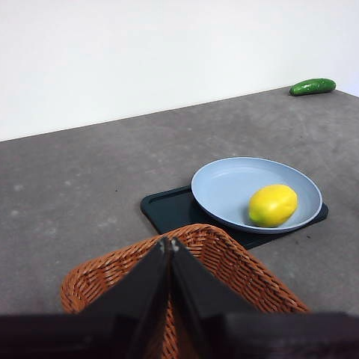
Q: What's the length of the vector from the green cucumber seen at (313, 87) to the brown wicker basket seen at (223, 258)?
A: Approx. 80.6 cm
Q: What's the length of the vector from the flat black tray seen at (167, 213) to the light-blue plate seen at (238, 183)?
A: Approx. 15.4 cm
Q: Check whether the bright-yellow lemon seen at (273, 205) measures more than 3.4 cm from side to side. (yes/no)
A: Yes
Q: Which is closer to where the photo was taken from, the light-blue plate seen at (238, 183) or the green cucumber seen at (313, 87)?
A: The light-blue plate
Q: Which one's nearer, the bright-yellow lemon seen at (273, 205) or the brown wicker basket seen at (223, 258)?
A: The brown wicker basket
